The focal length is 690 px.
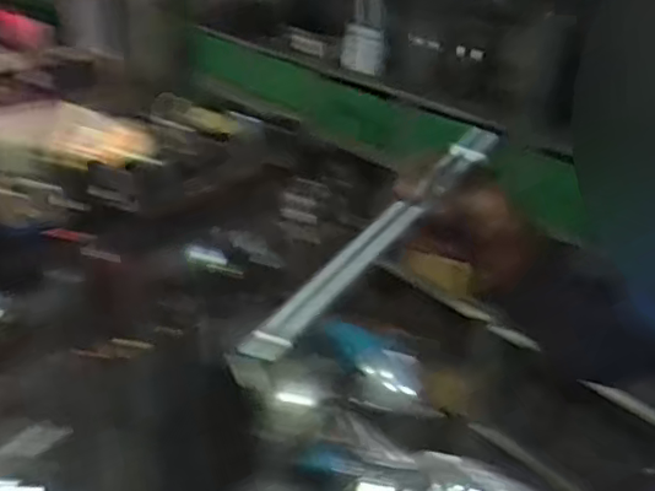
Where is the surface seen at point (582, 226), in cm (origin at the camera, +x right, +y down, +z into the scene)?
(40.1, -3.0, 108.0)

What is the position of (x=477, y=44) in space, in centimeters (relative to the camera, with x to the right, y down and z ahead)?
(31.9, -42.6, 145.5)

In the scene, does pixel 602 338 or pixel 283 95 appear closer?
pixel 602 338

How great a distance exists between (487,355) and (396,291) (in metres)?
0.329

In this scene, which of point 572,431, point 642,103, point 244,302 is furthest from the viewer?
point 572,431

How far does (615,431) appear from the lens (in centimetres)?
131.8

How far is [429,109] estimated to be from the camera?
1.433 meters

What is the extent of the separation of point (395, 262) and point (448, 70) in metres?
0.506

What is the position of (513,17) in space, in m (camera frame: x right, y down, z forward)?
(0.375, -0.459, 1.382)

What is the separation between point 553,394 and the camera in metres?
1.432

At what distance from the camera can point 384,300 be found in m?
1.868

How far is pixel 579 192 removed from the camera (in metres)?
1.084

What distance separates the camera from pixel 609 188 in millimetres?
991

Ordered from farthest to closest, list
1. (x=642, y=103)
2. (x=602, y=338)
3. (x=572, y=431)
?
1. (x=572, y=431)
2. (x=602, y=338)
3. (x=642, y=103)

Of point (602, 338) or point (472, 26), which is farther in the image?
point (472, 26)

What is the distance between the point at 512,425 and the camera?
1625 millimetres

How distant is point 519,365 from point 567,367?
162mm

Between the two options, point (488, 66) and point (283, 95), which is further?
point (283, 95)

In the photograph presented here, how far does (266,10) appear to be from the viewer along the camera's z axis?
1882 mm

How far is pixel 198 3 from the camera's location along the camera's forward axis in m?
2.092

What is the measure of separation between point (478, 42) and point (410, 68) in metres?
0.203

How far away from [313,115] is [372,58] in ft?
0.683

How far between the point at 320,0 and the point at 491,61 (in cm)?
49.4
